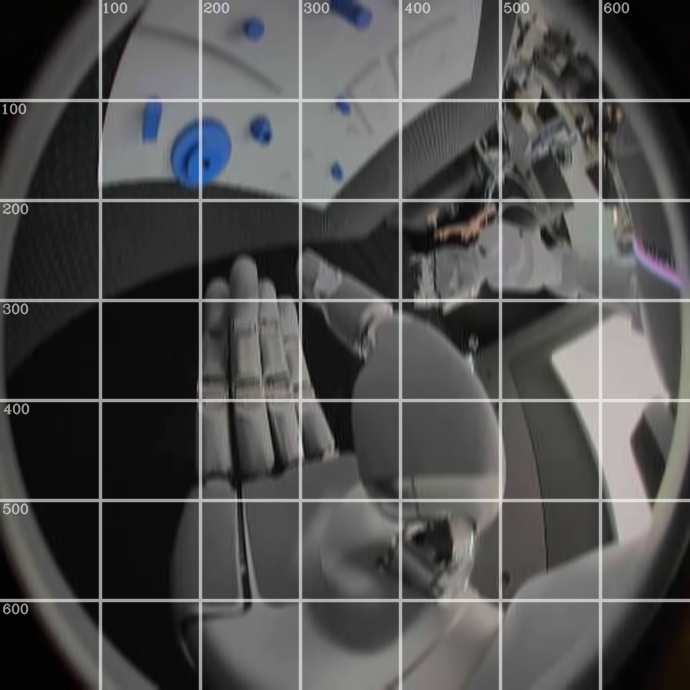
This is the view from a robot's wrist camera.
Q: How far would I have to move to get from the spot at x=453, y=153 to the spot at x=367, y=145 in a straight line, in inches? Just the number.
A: 17.3
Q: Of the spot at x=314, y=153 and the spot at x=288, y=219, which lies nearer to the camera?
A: spot at x=314, y=153
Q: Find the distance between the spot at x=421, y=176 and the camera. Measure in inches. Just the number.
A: 20.7
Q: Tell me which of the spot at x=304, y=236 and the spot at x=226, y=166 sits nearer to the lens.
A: spot at x=226, y=166
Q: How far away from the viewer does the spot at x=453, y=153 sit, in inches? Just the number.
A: 18.1
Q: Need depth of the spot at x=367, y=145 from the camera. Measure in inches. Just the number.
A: 10.9
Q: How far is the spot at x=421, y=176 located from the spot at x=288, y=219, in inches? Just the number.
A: 19.3
